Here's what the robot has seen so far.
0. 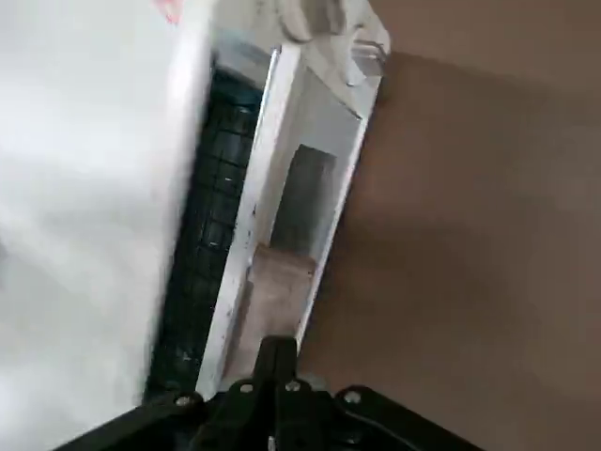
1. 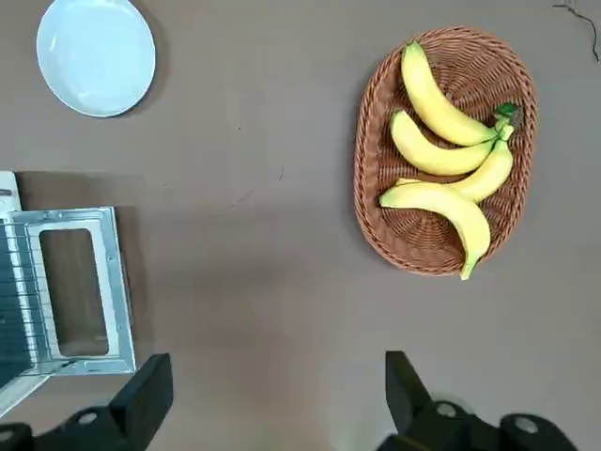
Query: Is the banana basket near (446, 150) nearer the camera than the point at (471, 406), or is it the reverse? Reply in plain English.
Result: The banana basket near (446, 150) is closer.
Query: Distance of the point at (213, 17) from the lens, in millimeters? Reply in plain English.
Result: I'd say 558 millimetres.
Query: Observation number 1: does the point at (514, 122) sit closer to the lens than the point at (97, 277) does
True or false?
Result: true
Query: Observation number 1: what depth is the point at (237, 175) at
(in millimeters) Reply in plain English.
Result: The camera is 596 millimetres from the point at (237, 175).
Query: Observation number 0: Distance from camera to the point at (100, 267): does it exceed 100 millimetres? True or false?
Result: true
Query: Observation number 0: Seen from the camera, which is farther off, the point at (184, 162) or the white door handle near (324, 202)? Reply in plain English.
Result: The white door handle near (324, 202) is farther.
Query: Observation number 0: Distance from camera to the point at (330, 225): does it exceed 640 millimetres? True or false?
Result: false
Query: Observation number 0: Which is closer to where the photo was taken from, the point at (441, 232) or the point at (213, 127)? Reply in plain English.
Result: Pretty sure it's the point at (213, 127).
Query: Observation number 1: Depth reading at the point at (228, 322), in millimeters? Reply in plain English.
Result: 640 millimetres, roughly.
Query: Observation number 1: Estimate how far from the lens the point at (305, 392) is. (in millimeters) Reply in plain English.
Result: 655 millimetres.
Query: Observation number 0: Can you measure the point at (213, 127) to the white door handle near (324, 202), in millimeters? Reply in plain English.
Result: 120 millimetres
